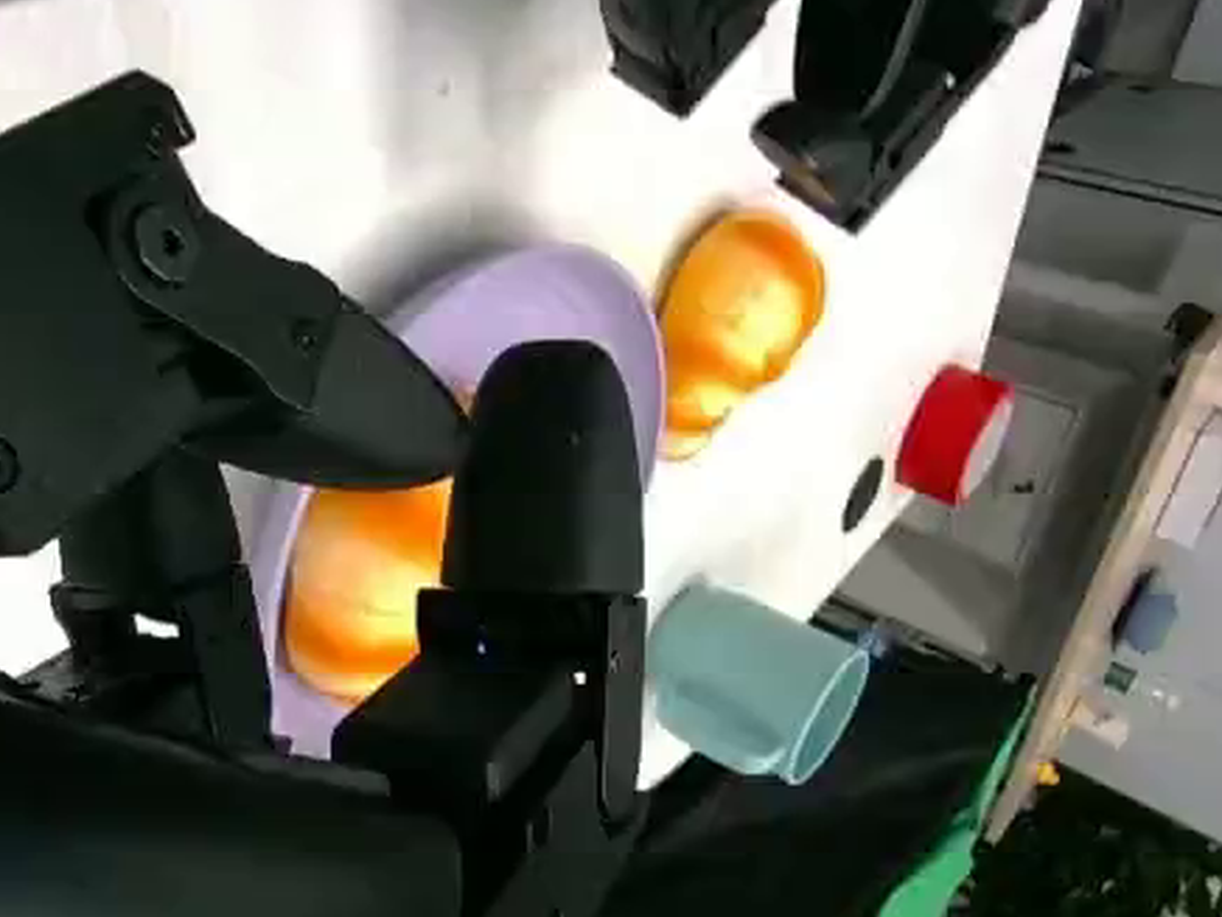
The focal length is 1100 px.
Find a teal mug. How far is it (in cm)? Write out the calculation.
Location: (752, 688)
Edge pixels: (715, 758), (778, 615)
Size in the image = sqrt((778 - 715)^2 + (758 - 615)^2) = 156 px
Real size ≈ 8.1 cm
Distance = focal length * real size / size in the image = 1100 * 8.1 / 156 = 57.1 cm
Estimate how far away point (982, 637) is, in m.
2.162
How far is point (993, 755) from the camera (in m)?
1.126
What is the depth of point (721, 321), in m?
0.423
